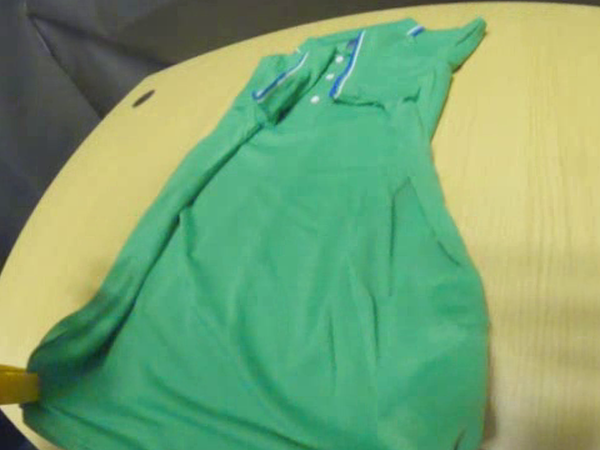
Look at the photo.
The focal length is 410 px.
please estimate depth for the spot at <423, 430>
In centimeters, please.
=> Approximately 14.1 cm.
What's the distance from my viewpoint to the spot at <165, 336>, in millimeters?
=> Approximately 269 mm.
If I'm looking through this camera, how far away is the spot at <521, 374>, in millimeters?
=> Approximately 155 mm.
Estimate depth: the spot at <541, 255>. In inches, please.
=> Approximately 7.5 in.
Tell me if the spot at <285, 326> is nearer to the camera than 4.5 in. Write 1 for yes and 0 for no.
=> 0
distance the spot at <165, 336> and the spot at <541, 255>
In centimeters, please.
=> Approximately 25.5 cm.
